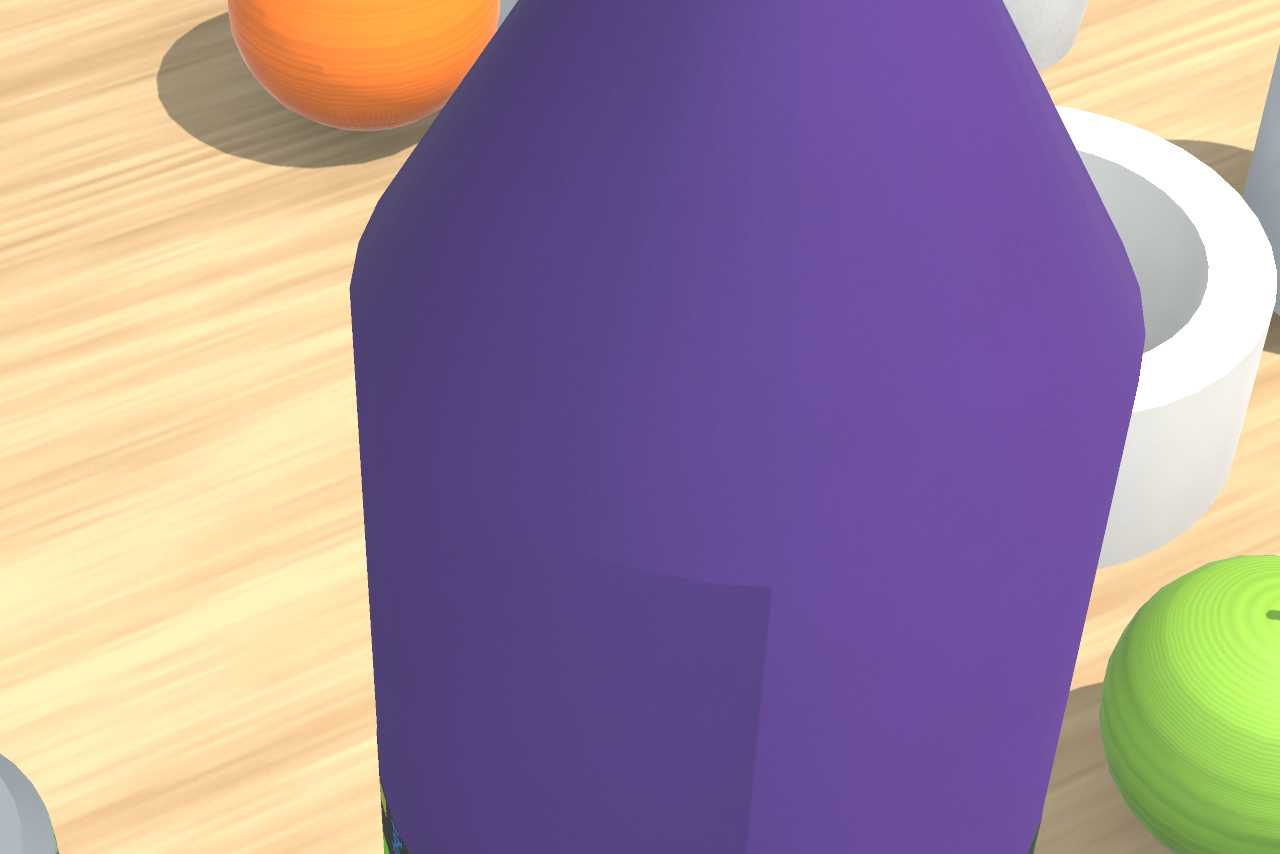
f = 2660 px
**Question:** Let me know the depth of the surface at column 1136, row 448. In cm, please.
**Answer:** 55.8

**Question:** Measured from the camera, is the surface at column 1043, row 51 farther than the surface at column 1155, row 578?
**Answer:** yes

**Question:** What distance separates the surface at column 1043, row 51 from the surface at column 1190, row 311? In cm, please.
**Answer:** 12.9

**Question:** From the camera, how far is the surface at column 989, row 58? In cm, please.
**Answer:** 26.2

